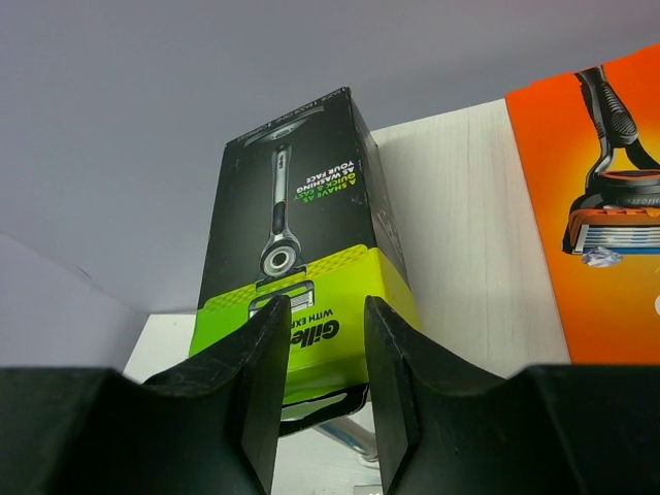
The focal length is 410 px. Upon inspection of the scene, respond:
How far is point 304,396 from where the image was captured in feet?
0.528

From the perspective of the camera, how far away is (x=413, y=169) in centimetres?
27.2

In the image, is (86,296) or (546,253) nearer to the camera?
(546,253)

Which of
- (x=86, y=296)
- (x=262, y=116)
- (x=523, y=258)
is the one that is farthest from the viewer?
(x=86, y=296)

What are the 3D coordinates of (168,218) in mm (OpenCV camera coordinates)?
(-211, -37, 536)

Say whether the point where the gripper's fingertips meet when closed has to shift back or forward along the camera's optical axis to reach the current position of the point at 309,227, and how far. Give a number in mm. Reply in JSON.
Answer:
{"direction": "forward", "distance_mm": 48}

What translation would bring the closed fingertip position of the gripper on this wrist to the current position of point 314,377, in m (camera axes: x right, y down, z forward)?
(-0.002, 0.032, 0.006)

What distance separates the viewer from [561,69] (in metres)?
0.273

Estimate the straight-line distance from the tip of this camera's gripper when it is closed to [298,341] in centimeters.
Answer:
2.7

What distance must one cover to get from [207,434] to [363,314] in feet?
0.348

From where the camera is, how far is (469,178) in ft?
0.806

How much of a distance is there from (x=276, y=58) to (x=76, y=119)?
0.788ft

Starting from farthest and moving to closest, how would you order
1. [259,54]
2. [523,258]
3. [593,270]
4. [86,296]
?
[86,296]
[259,54]
[523,258]
[593,270]

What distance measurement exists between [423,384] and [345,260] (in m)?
0.112

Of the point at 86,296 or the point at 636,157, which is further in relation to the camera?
the point at 86,296

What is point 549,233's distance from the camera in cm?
18.0

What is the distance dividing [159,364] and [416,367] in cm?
79.9

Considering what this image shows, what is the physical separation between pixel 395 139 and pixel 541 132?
107 millimetres

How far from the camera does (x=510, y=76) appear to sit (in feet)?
0.932

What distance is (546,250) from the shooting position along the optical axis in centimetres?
17.6

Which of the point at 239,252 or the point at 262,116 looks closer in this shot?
the point at 239,252

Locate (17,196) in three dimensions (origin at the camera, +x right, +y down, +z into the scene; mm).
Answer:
(-442, -71, 570)

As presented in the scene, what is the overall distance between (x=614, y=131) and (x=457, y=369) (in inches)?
7.14

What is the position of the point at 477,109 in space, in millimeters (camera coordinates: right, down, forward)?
(103, -94, 277)

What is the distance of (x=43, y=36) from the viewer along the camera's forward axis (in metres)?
0.336

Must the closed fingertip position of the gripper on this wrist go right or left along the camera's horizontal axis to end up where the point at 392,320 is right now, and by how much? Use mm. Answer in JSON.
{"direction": "right", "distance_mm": 21}

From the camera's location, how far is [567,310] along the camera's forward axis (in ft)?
0.515
